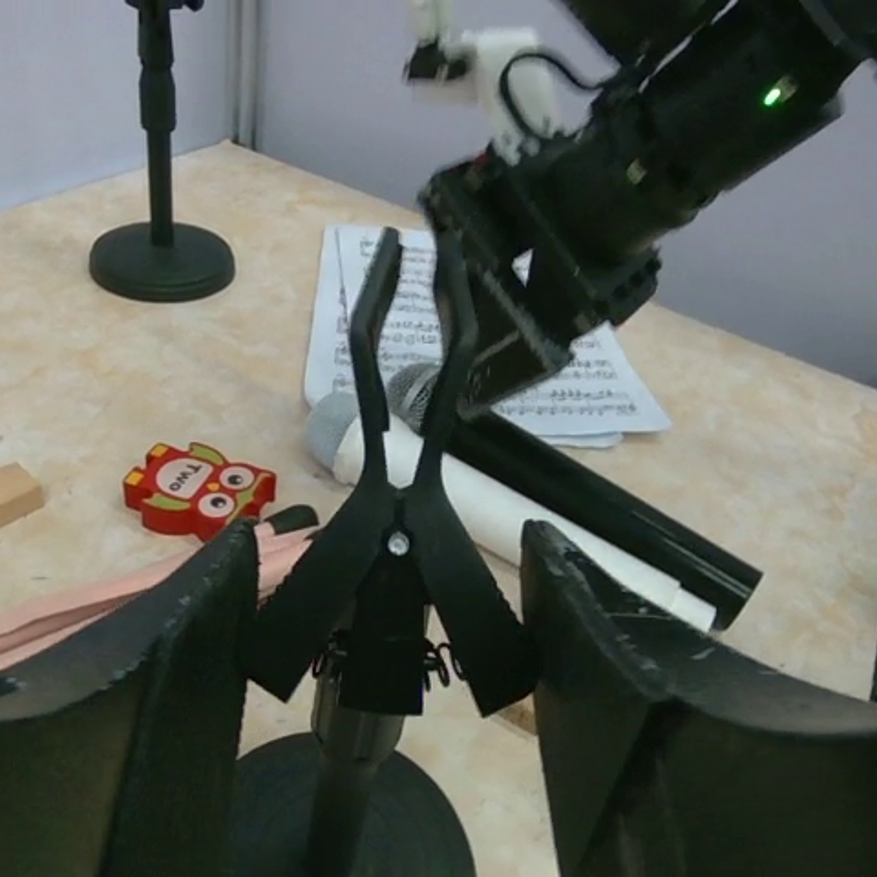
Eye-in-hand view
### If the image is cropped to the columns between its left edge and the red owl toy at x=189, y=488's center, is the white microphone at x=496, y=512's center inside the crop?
no

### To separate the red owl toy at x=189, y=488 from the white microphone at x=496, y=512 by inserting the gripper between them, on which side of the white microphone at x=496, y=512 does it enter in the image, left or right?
left

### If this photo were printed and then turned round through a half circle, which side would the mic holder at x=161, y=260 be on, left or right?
right

